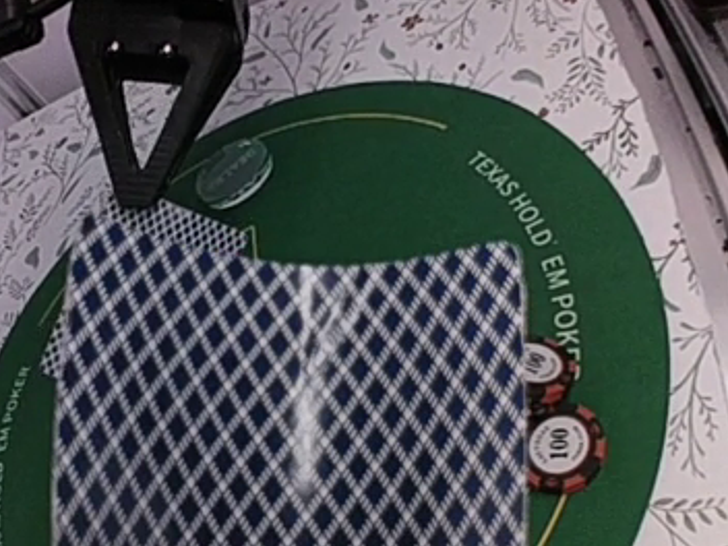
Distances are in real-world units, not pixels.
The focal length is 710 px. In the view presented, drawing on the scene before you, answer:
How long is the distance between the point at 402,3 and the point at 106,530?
562 mm

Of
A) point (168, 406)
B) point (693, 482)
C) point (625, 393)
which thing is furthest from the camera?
point (625, 393)

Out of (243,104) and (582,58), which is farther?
(243,104)

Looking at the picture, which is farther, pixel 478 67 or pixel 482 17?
pixel 482 17

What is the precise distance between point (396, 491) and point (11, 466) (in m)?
0.45

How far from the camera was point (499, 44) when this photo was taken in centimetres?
47.5

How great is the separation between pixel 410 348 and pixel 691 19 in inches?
16.93

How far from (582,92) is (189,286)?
386 millimetres

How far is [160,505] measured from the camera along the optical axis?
6.9 centimetres

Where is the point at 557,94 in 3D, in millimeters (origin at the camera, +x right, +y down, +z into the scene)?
(122, -112, 423)

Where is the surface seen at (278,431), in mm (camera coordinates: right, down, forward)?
(-9, 17, 74)

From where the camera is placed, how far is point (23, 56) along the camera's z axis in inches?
31.69

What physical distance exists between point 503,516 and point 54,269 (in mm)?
551

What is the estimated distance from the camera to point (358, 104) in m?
0.50

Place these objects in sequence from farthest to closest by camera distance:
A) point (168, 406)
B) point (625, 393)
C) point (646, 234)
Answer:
point (646, 234) > point (625, 393) > point (168, 406)

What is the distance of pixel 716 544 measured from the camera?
0.24 m

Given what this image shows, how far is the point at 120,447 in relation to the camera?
7.0 centimetres

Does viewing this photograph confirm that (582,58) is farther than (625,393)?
Yes

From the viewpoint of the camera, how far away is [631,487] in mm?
268

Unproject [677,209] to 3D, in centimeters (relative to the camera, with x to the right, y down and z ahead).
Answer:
(16.0, -3.3, 33.7)

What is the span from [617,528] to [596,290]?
0.12m

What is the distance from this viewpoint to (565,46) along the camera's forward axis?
17.58 inches

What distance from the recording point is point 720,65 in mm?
380
